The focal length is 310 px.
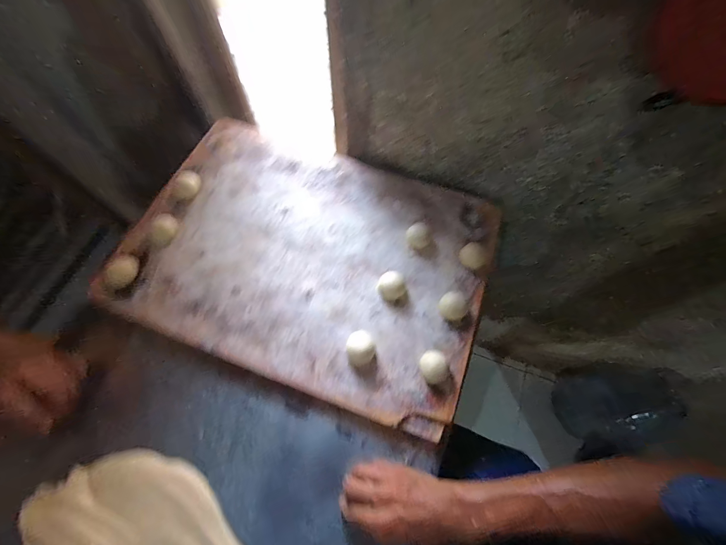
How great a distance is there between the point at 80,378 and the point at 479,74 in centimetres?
73.2

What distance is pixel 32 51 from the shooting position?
49.2cm

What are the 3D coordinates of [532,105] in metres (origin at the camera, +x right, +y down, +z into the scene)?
(0.249, -0.245, 0.451)

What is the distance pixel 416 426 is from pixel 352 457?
0.102m

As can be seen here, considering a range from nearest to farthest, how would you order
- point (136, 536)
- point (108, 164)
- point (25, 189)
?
point (136, 536) < point (25, 189) < point (108, 164)

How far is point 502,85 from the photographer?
0.446m

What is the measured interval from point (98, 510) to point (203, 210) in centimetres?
45.5

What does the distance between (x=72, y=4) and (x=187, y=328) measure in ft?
1.995

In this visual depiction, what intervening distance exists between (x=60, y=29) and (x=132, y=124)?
0.169 meters

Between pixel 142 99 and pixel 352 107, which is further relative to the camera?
pixel 142 99

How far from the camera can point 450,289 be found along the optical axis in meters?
0.509

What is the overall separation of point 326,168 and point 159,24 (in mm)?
406

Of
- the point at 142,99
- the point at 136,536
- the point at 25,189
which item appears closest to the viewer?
the point at 136,536

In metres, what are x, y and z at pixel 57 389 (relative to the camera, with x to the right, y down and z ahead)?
(-0.422, 0.162, 0.423)

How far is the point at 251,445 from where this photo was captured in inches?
17.40

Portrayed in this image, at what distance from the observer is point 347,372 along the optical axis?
1.513ft

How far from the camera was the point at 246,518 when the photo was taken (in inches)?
16.13

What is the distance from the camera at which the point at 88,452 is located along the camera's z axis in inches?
17.12

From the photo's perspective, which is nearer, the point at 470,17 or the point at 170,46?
the point at 470,17

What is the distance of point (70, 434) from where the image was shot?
0.424 m

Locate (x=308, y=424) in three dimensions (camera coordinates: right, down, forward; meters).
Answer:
(-0.080, 0.224, 0.450)

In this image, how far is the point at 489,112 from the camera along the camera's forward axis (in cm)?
48.0

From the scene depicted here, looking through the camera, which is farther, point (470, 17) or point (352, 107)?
point (352, 107)
